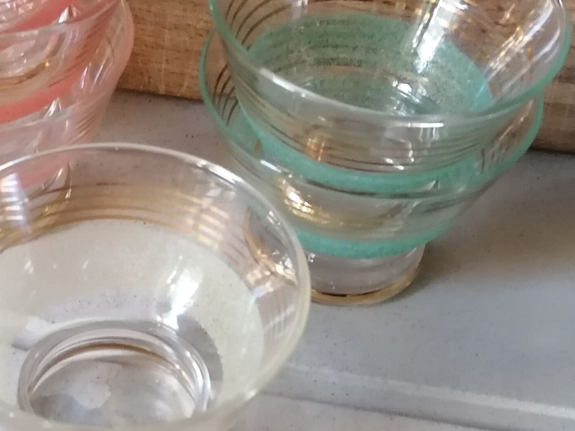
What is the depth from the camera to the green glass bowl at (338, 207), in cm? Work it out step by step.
Opposite edges: (199, 62), (538, 128)
Physical span across the line of sight ≈ 8.9 cm
Span in pixels = √((538 - 199)² + (128 - 62)²) = 345 px
Focal length ≈ 1280 px
Depth = focal length · physical span / span in pixels = 1280 · 8.9 / 345 = 33.0 cm
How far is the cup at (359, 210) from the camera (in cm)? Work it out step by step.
Opposite edges: (202, 99), (541, 99)
Physical span across the line of sight ≈ 8.7 cm
Span in pixels = 541 - 202 = 339 px
Depth = focal length · physical span / span in pixels = 1280 · 8.7 / 339 = 32.8 cm
